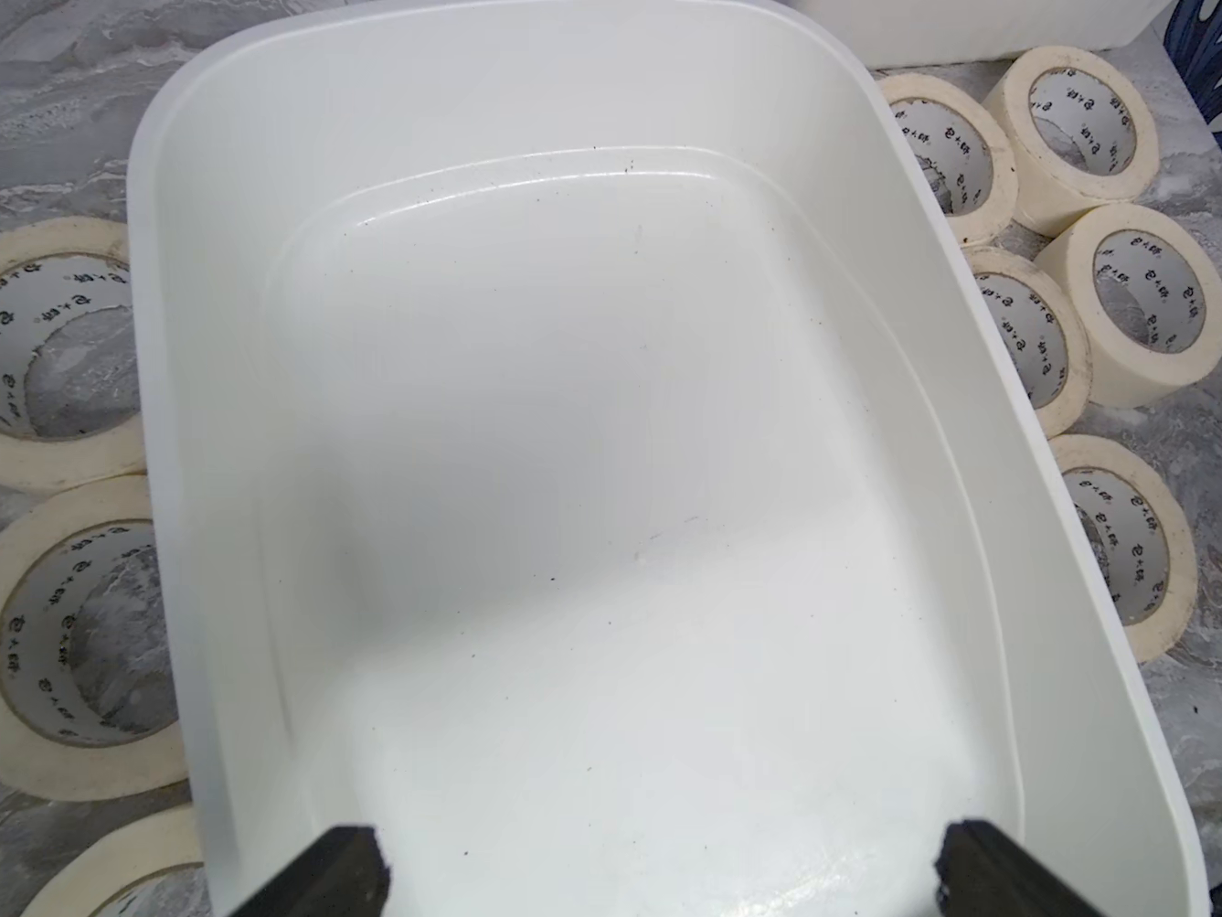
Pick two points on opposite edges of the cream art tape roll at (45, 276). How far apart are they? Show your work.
True size ≈ 10.8 cm
Opposite edges: (7, 233), (27, 491)
Size in the image = √((27 - 7)² + (491 - 233)²) = 259 px
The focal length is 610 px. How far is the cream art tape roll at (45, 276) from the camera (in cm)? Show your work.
Distance from the camera = focal length × true size / size in the image = 610 × 10.8 / 259 = 25.4 cm
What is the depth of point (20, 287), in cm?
26.1
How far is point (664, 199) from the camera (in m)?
0.361
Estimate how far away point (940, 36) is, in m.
0.404
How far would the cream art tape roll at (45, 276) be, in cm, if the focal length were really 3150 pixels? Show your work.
Distance from the camera = focal length × true size / size in the image = 3150 × 10.8 / 259 = 131.4 cm
